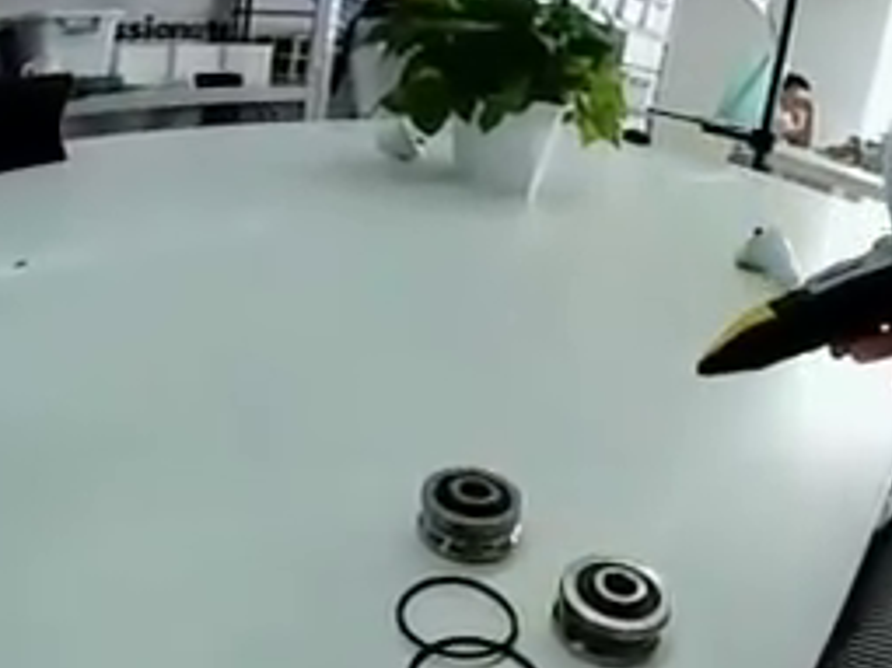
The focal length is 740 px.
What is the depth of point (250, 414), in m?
0.349
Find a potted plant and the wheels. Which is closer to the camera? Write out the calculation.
Potted plant: at (498, 68), depth ≈ 85.6 cm
Wheels: at (466, 515), depth ≈ 27.9 cm
Comparison: 27.9 < 85.6
Closer to the camera: wheels
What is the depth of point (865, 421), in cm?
48.4
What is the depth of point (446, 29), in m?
0.831
